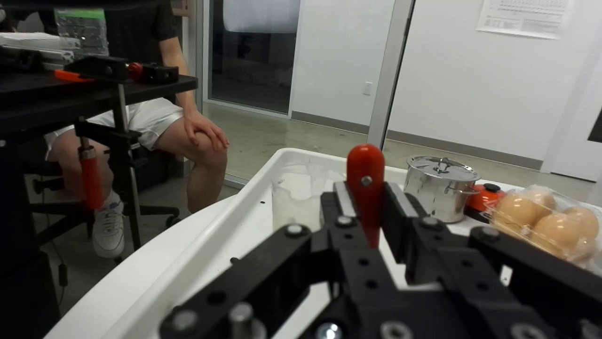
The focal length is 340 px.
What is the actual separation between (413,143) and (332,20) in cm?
123.3

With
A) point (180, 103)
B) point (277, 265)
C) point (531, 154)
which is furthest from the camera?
point (531, 154)

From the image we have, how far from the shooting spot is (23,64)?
410mm

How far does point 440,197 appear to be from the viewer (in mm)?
457

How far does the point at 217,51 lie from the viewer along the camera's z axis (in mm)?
3282

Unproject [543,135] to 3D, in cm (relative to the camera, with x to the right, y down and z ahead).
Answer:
(185.5, -25.5, 263.5)

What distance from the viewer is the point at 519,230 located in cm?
40.9

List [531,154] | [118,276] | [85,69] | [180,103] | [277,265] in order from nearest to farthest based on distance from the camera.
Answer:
[277,265] → [118,276] → [85,69] → [180,103] → [531,154]

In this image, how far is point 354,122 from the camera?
3.03 m

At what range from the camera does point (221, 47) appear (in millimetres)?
3257

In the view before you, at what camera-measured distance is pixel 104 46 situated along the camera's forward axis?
1.726ft

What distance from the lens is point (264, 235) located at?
39.8 centimetres

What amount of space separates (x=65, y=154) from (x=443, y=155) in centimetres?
263.2

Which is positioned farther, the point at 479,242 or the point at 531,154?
the point at 531,154

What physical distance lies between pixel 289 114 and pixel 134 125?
2.15m

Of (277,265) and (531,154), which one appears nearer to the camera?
(277,265)

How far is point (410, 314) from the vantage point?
0.08 metres

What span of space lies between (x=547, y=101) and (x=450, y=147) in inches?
29.07

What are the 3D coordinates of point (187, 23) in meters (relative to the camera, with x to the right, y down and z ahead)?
(-0.496, -0.643, 1.522)

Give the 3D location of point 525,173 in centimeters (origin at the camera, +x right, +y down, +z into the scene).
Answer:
(173.2, 2.9, 266.1)

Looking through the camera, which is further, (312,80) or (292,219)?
(312,80)

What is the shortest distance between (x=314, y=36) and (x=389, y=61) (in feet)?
5.03

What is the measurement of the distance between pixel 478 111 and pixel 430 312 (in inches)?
119.04
